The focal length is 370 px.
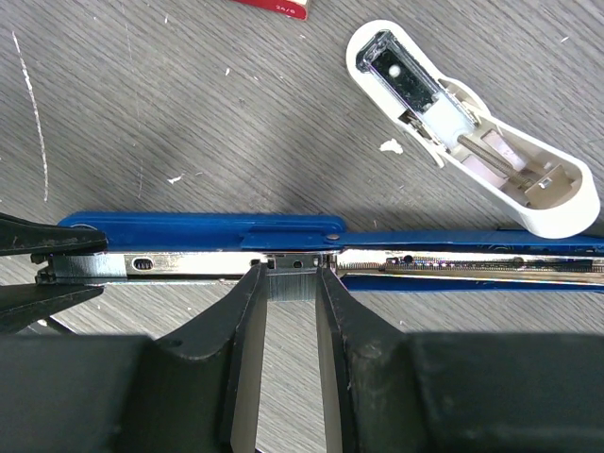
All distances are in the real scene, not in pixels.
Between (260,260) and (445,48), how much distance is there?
12.2 cm

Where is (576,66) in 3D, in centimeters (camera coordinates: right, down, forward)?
(12.0, -7.0, 15.7)

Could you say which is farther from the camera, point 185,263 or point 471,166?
point 185,263

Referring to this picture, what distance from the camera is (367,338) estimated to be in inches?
3.01

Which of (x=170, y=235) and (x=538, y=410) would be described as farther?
(x=170, y=235)

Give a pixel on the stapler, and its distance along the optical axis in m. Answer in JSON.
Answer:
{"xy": [189, 227], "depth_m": 0.182}

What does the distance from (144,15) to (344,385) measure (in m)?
0.17

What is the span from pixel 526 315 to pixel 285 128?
6.16 inches

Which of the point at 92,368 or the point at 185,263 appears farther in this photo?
the point at 185,263

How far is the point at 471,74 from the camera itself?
161 mm

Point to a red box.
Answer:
(278, 8)

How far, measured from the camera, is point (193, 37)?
0.17 metres

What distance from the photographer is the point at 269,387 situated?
21.6 centimetres

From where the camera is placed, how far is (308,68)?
0.17m

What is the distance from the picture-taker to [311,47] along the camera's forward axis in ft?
0.53

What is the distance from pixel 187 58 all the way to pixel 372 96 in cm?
8.6

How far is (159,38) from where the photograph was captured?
166 mm

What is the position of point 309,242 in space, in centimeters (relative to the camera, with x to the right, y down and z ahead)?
(0.5, 0.5, 16.6)

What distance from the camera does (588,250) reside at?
161 millimetres

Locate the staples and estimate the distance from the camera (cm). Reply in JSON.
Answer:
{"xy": [291, 287], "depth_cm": 15.2}
